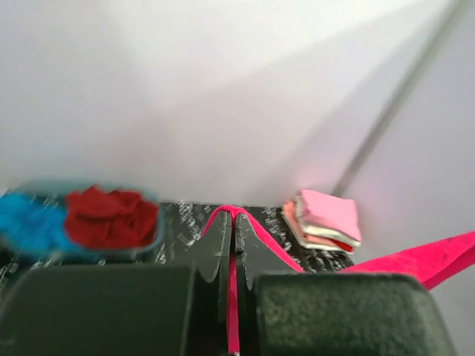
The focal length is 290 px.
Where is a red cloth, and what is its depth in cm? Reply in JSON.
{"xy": [116, 219], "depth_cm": 69.6}
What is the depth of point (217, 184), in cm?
102.5
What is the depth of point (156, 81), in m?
0.735
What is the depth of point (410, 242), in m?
0.941
